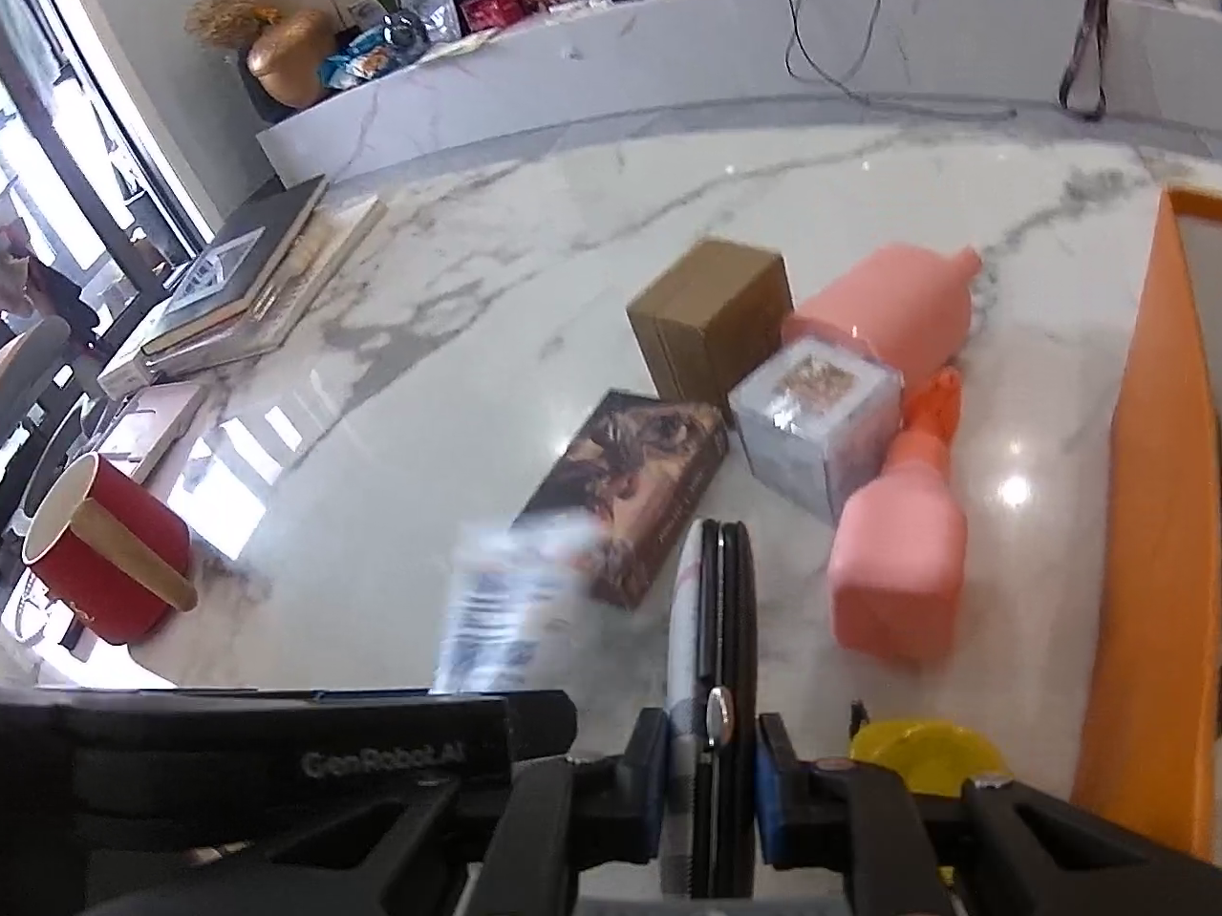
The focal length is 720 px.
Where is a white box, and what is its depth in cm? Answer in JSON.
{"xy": [816, 418], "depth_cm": 24.5}
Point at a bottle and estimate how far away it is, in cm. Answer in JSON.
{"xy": [901, 540], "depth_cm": 21.3}
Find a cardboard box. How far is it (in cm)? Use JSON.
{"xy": [710, 320], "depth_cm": 27.0}
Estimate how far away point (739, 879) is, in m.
0.118
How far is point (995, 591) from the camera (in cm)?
24.6
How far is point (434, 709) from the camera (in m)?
0.115
